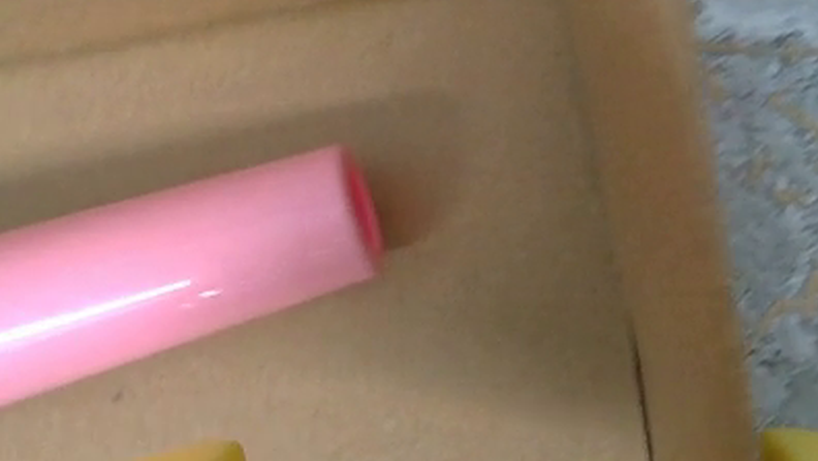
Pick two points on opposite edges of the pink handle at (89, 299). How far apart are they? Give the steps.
Actual size ≈ 2.4 cm
Edge pixels: (62, 217), (111, 366)
Apparent size = √((111 - 62)² + (366 - 217)²) = 157 px
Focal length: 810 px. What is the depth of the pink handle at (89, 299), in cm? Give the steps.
Depth = focal length × actual size / apparent size = 810 × 2.4 / 157 = 12.4 cm
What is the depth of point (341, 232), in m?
0.12
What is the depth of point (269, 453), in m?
0.14
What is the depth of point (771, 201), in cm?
13.1
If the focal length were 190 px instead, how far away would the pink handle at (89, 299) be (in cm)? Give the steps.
Depth = focal length × actual size / apparent size = 190 × 2.4 / 157 = 2.9 cm
